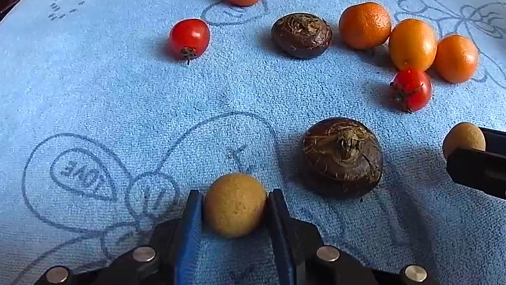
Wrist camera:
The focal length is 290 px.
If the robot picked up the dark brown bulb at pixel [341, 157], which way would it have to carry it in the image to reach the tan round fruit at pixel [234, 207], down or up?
Down.
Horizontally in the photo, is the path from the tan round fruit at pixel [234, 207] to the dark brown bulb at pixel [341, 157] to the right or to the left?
Right.
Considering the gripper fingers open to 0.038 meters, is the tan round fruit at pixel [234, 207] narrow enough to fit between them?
Yep.
